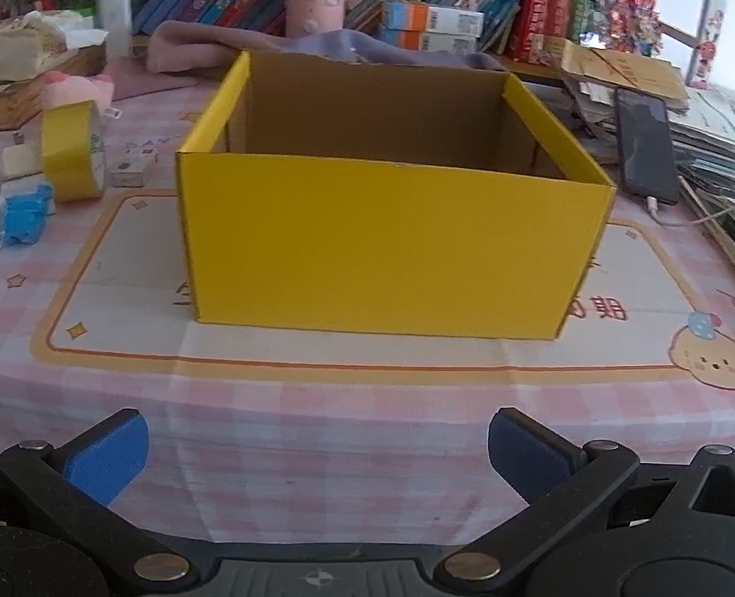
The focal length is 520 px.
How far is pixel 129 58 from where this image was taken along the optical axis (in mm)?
629

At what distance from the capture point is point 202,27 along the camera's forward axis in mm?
626

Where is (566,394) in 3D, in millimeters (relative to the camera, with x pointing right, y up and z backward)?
(126, -60, -314)

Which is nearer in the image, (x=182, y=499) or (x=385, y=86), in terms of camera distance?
(x=182, y=499)

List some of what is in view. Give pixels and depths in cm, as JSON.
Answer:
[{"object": "yellow cardboard box", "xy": [398, 234], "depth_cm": 28.8}]

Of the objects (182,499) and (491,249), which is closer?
(491,249)

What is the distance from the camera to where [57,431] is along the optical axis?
291 millimetres

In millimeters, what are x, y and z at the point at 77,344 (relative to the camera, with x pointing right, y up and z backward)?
(-181, -30, -296)

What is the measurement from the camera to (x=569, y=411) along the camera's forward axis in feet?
1.00

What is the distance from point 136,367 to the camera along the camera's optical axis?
0.29 m

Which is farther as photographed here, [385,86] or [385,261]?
[385,86]

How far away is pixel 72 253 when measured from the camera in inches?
14.27

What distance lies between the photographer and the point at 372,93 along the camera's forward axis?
1.456 ft

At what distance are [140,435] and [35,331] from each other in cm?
24.8

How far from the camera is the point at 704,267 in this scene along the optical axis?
45.2 cm

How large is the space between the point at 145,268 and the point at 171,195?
105 millimetres

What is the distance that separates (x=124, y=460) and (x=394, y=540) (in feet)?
1.06

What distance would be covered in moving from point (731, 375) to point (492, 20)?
66.4cm
